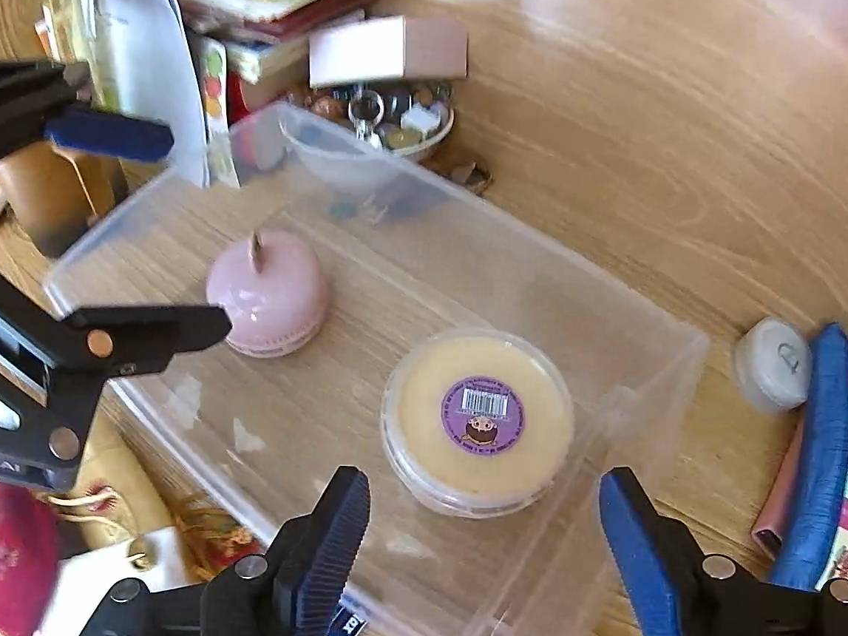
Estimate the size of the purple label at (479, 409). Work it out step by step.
True size ≈ 3.0 cm
Endpoints: (463, 379), (502, 451)
Size in the image = √((502 − 463)² + (451 − 379)²) = 82 px
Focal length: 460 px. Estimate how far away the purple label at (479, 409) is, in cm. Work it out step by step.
Distance from the camera = focal length × true size / size in the image = 460 × 3.0 / 82 = 16.8 cm
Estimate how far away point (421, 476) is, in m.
0.151
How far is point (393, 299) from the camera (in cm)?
26.0
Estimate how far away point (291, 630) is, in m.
0.061
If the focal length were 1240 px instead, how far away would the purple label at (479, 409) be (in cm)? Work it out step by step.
Distance from the camera = focal length × true size / size in the image = 1240 × 3.0 / 82 = 45.4 cm
